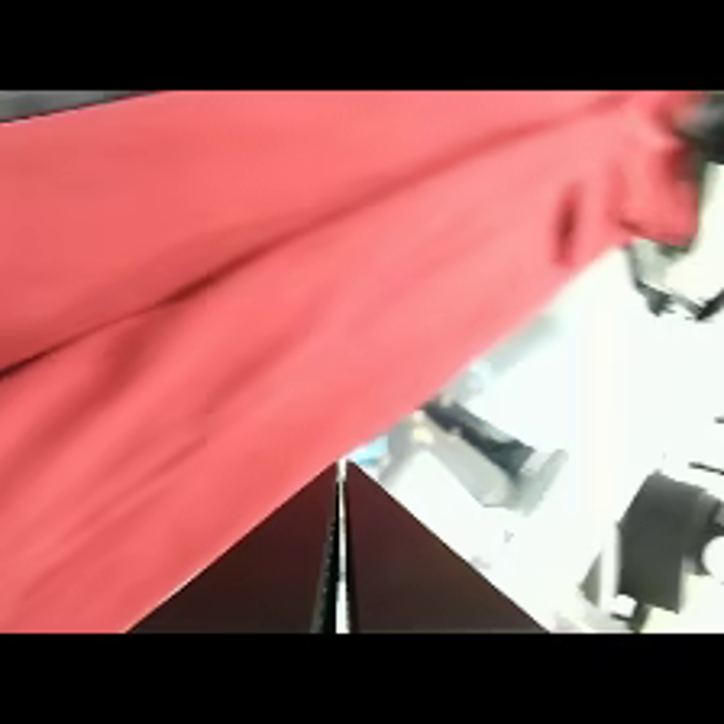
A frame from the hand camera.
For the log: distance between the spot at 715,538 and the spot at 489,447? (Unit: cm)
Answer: 32.0
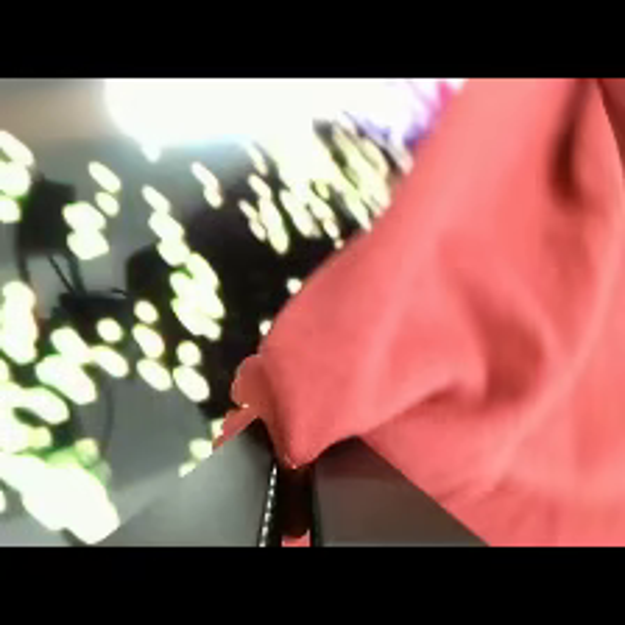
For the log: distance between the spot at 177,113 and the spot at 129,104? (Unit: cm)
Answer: 1.9
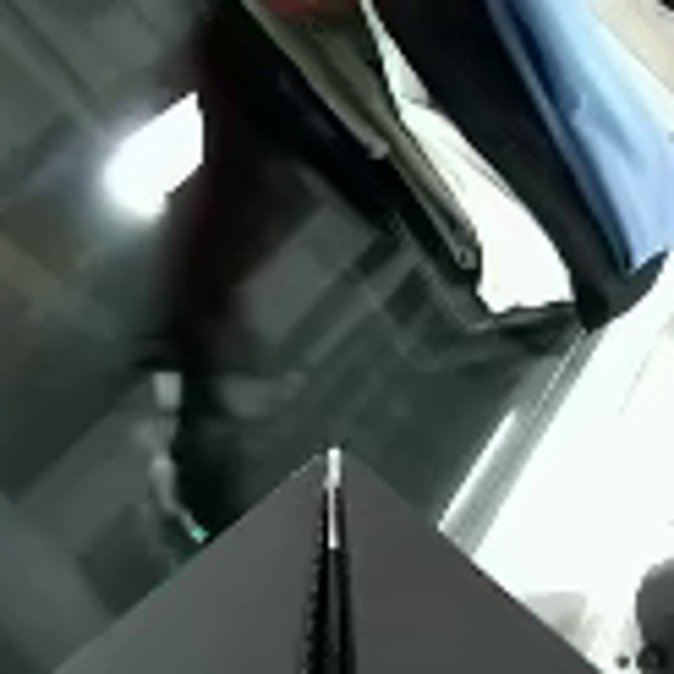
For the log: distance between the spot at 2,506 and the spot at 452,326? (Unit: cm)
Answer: 36.7
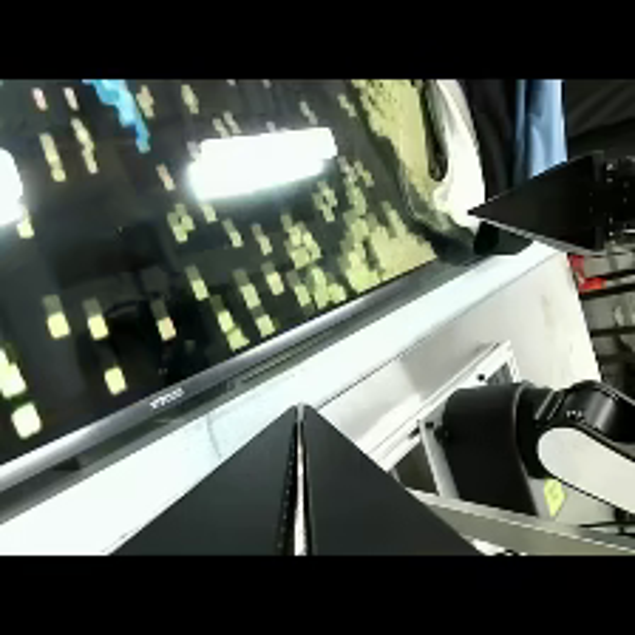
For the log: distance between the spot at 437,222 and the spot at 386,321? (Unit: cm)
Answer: 17.8
